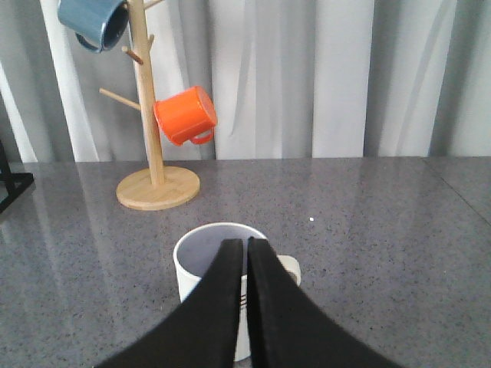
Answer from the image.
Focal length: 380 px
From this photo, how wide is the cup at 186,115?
About 0.082 m, judging by the image.

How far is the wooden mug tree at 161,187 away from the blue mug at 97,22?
Roughly 0.248 m in a straight line.

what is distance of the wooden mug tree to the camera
Around 0.598 m.

